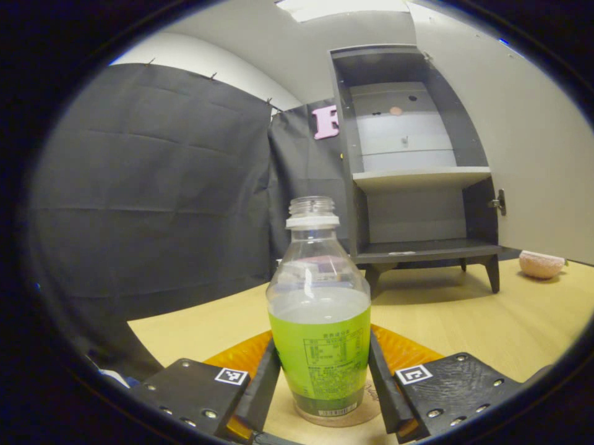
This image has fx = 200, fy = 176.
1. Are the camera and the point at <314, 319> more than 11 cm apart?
no
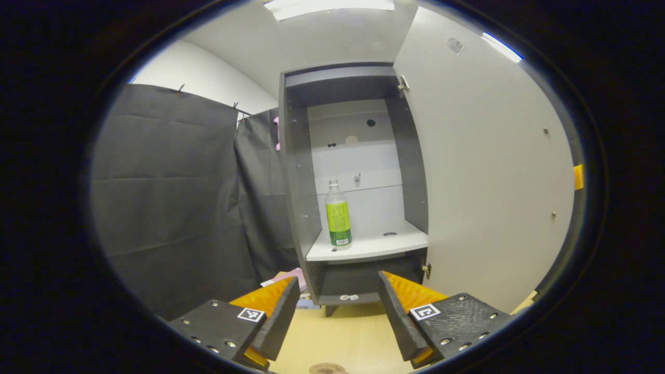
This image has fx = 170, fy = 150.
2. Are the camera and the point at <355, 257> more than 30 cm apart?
yes
